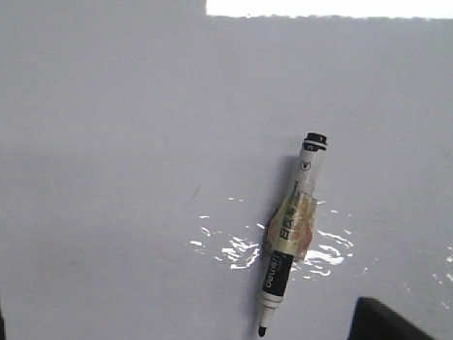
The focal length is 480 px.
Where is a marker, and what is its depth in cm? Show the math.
Location: (291, 217)
Opposite edges: (262, 298), (324, 135)
Size in the image = sqrt((324 - 262)^2 + (298 - 135)^2) = 174 px
Physical size: about 11.2 cm
Distance from the camera = focal length * physical size / size in the image = 480 * 11.2 / 174 = 30.9 cm
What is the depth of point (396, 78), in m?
0.340
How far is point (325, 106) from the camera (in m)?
0.338
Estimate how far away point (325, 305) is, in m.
0.332
